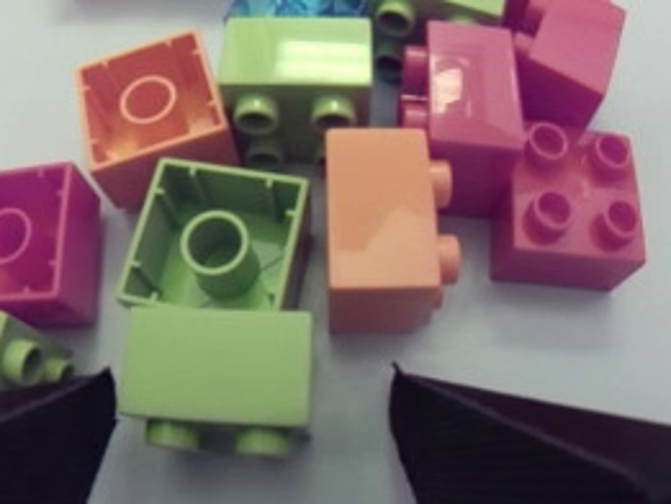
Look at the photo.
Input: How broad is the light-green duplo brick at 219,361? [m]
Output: 0.021 meters
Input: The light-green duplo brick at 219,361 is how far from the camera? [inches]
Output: 3.7 inches
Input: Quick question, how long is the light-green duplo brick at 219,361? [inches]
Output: 1.2 inches
